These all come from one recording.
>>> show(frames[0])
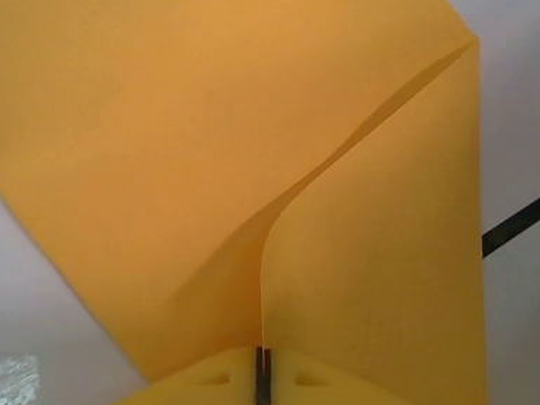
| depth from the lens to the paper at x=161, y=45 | 10 centimetres |
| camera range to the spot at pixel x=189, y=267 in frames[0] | 10 centimetres |
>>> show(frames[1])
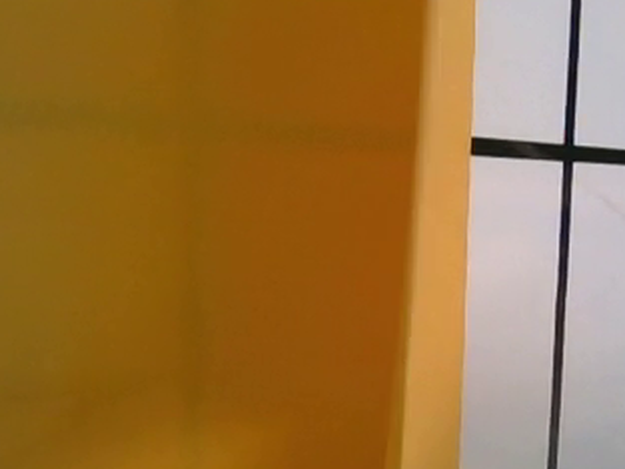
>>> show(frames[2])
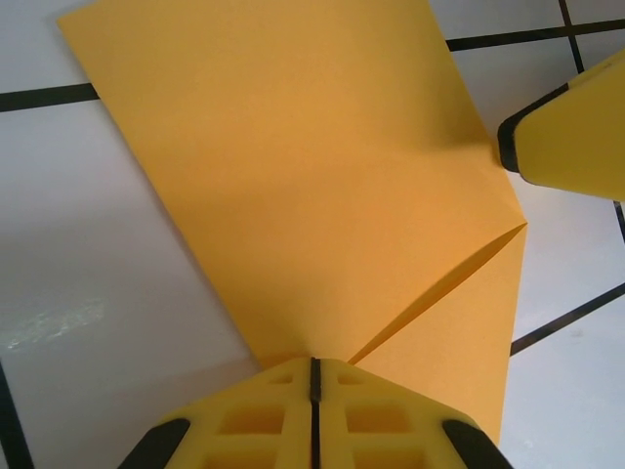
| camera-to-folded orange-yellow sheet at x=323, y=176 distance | 11 centimetres |
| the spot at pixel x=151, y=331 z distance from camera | 9 centimetres |
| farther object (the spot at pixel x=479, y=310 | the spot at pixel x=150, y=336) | The spot at pixel x=479, y=310 |
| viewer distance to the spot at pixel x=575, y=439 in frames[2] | 13 centimetres |
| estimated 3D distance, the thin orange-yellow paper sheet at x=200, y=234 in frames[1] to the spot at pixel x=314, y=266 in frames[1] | 2 centimetres |
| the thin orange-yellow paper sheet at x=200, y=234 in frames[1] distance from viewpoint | 13 centimetres |
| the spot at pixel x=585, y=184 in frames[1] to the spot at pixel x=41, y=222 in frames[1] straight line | 13 centimetres |
